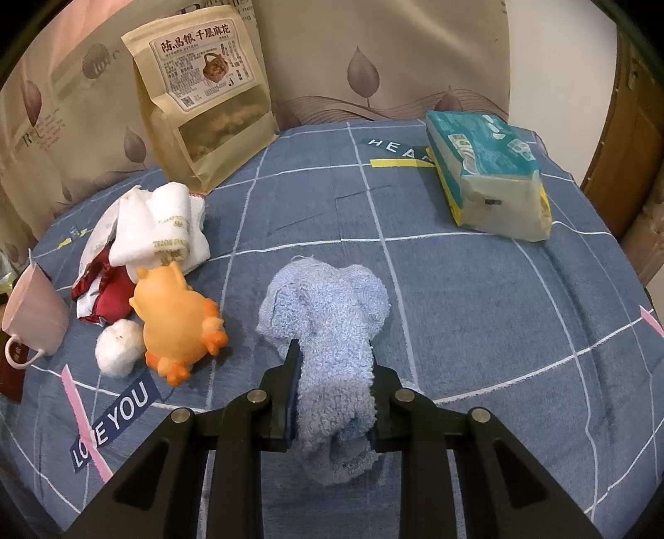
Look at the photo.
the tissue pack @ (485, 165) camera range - 16.1 centimeters
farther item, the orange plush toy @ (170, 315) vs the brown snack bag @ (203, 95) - the brown snack bag
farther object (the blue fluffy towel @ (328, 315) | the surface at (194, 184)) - the surface at (194, 184)
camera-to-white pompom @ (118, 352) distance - 12.7 centimeters
